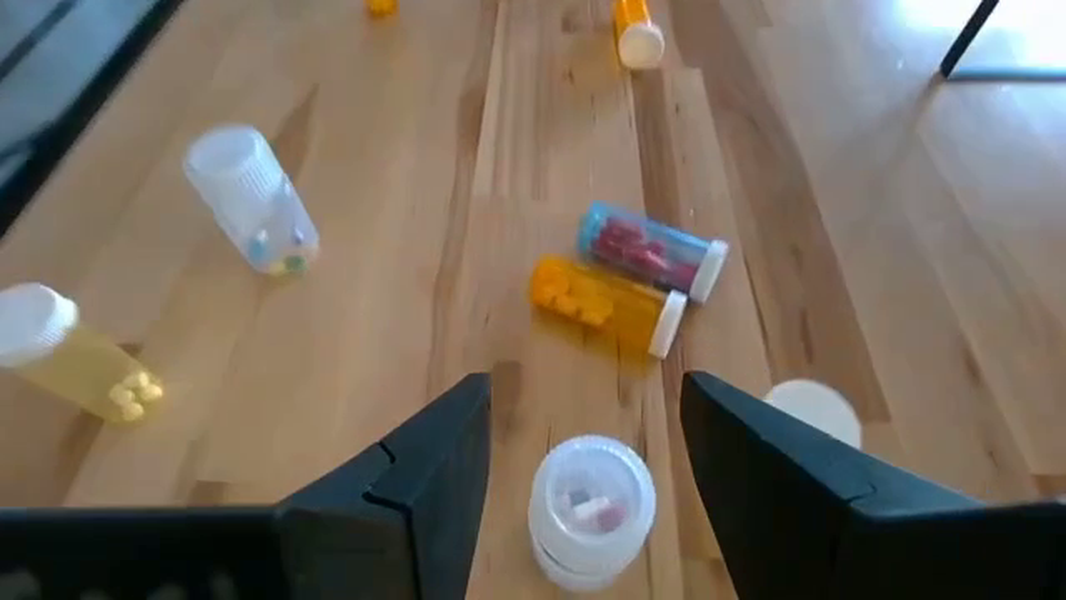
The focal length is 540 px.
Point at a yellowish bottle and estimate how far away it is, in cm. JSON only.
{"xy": [623, 309], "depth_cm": 21.7}
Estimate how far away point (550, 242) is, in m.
0.258
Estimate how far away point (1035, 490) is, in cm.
19.3
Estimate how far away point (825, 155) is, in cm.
29.0
